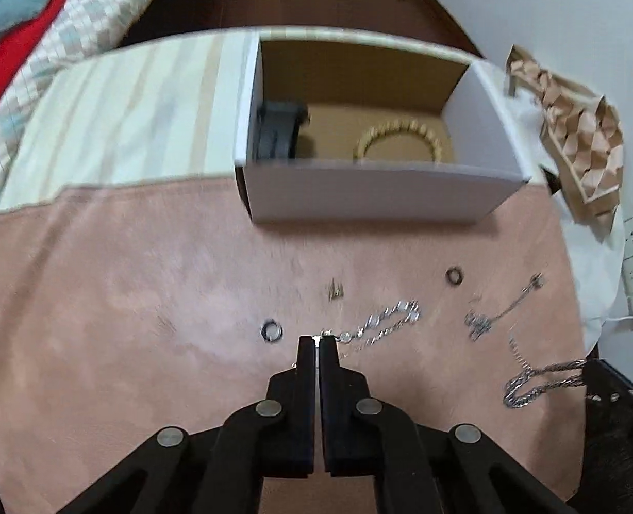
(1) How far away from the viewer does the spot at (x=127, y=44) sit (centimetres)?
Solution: 87.0
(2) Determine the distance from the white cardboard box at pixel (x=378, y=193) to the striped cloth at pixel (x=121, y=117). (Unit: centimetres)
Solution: 24.2
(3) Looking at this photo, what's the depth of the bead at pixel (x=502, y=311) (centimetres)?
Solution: 21.4
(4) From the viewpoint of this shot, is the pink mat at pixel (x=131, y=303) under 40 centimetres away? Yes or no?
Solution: Yes
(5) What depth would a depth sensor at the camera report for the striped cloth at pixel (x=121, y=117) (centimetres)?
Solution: 23.3
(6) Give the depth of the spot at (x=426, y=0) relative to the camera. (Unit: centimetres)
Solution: 114.7
